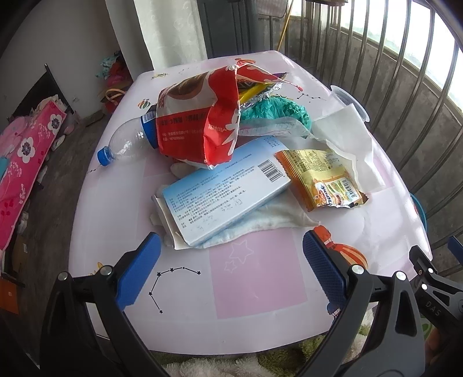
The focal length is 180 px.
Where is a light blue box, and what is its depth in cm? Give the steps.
Position in the image: (225, 190)
Edge pixels: (174, 220), (279, 163)
Apparent span = √((279 − 174)² + (220 − 163)²) = 119 px
Actual span ≈ 12.7 cm
Distance = focal length × actual span ÷ apparent span = 180 × 12.7 ÷ 119 = 19.2 cm
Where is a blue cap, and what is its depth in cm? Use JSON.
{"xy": [104, 156], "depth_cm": 23.4}
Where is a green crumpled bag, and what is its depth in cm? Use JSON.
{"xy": [275, 112], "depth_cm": 21.4}
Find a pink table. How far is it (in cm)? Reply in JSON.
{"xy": [257, 278], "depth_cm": 16.5}
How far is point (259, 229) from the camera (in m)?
0.194
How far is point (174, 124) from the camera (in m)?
0.180
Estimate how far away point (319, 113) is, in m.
0.295
